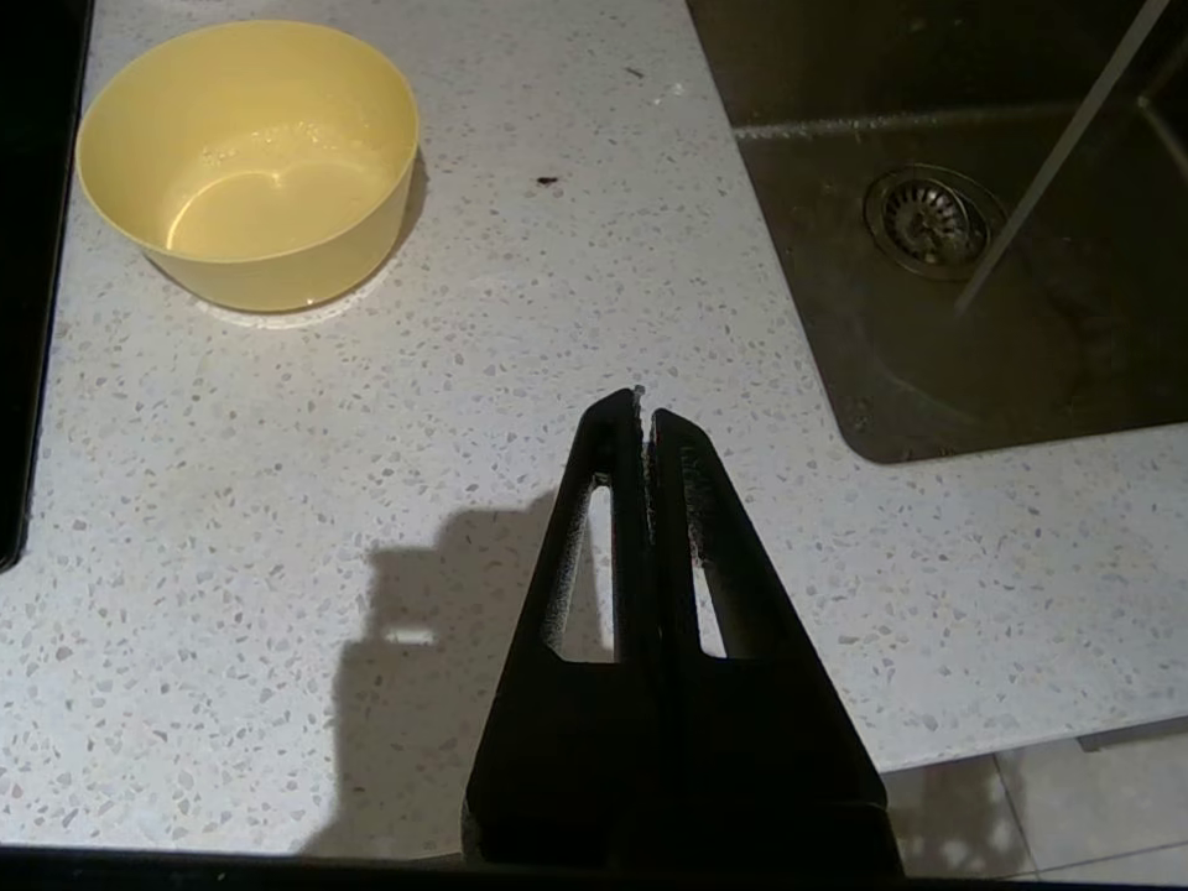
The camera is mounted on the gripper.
The actual distance between the yellow bowl near (251, 125) and the drain near (933, 214) is close to 20 inches.
The physical width of the drain comes out to 4 inches.
Between the drain and the yellow bowl, the one closer to the camera is the yellow bowl.
